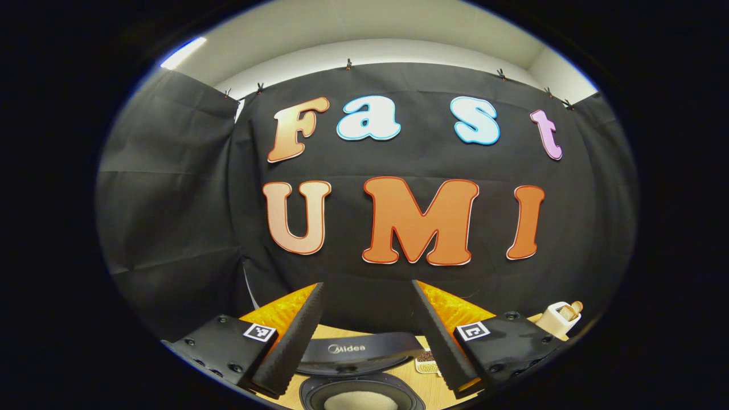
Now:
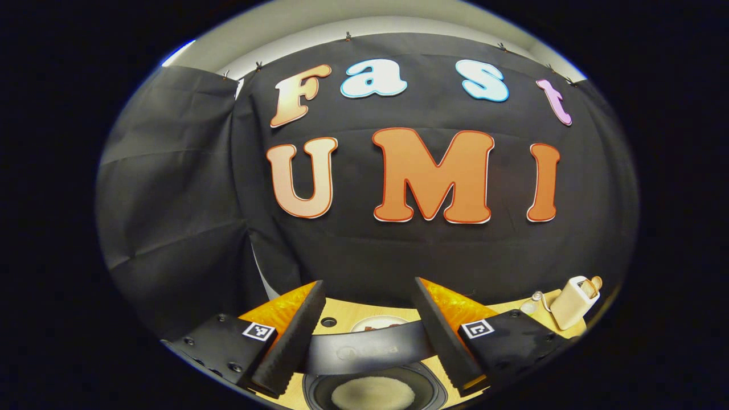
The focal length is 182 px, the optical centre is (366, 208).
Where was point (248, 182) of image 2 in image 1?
[243, 211]
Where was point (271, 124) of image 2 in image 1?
[268, 158]
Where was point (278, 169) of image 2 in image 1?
[274, 206]
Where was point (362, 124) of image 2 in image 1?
[355, 170]
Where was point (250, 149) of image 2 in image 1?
[247, 179]
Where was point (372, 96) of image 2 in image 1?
[366, 139]
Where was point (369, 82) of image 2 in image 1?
[364, 123]
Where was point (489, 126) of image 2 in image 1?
[476, 172]
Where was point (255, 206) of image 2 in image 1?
[249, 235]
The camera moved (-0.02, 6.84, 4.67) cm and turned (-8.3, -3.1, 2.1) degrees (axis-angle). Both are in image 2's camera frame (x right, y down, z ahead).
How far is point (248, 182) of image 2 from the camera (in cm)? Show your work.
Same point in image 1: (243, 211)
Lens distortion: too large to triangulate
Depth by eye: about 73.3 cm
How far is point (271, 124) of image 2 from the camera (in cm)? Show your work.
Same point in image 1: (268, 158)
Lens distortion: too large to triangulate
Depth by eye: about 61.2 cm
